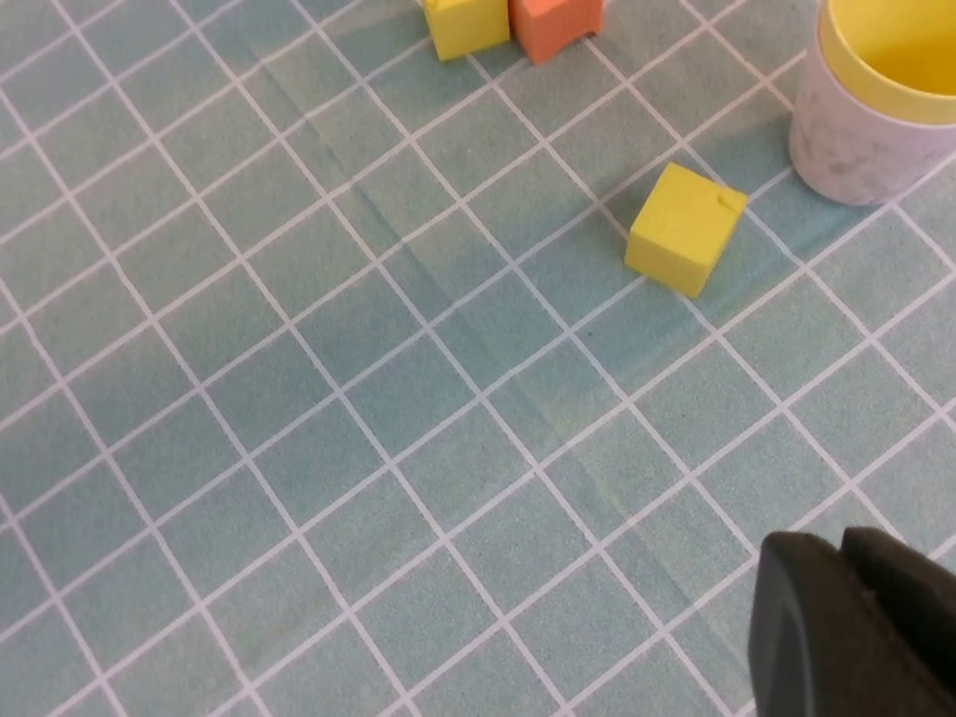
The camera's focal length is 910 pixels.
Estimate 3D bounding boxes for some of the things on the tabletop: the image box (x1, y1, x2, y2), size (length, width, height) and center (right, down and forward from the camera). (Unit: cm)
1. yellow cube: [624, 163, 747, 299], [3.8, 3.5, 3.6], [8.4, -5.0, 37.6] cm

